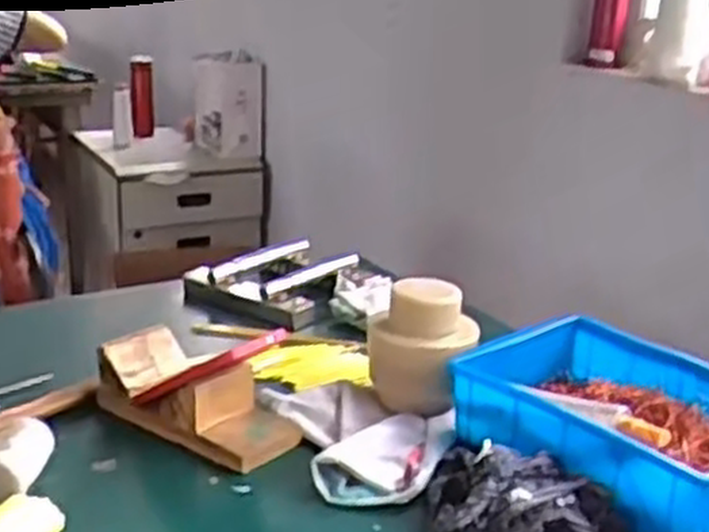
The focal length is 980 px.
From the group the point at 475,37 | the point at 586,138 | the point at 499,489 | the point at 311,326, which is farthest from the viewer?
the point at 475,37

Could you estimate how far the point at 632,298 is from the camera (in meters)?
1.743

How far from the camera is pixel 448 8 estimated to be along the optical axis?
2.289 m

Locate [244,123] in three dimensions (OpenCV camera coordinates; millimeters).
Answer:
(-313, -405, 2837)

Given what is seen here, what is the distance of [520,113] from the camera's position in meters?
1.988

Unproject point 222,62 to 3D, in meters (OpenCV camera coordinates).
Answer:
(-0.372, -0.574, 2.825)

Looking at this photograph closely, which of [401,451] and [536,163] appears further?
[536,163]

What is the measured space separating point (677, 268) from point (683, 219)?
0.092 meters

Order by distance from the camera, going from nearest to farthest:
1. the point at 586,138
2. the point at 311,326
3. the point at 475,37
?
the point at 311,326 → the point at 586,138 → the point at 475,37

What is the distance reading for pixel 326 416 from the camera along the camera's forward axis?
0.959 m

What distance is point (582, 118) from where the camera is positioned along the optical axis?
5.816ft

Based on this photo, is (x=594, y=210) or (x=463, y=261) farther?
(x=463, y=261)

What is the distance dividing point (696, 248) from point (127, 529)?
3.519ft

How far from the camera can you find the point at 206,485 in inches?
34.61

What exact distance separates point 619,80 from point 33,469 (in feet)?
3.859

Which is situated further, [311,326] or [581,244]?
[581,244]

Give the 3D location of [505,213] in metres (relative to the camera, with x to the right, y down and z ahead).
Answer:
(0.314, -0.110, 2.028)

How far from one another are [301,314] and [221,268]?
0.143 m

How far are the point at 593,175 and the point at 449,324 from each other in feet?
2.822

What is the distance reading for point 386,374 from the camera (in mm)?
992

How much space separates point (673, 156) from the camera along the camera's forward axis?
1546 millimetres

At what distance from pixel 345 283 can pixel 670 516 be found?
62.8 centimetres

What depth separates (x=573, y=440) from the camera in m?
0.843
